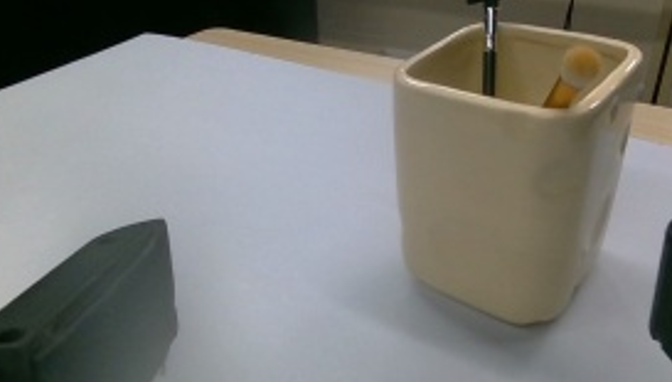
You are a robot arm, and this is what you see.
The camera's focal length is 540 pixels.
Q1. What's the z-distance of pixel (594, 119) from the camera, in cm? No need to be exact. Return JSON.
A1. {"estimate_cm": 18}

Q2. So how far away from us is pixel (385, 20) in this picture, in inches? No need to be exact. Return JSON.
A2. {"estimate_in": 67}

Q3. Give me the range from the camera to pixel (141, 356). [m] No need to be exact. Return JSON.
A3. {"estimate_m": 0.08}

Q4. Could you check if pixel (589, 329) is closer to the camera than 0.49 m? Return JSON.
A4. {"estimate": true}

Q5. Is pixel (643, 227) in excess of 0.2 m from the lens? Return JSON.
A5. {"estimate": true}

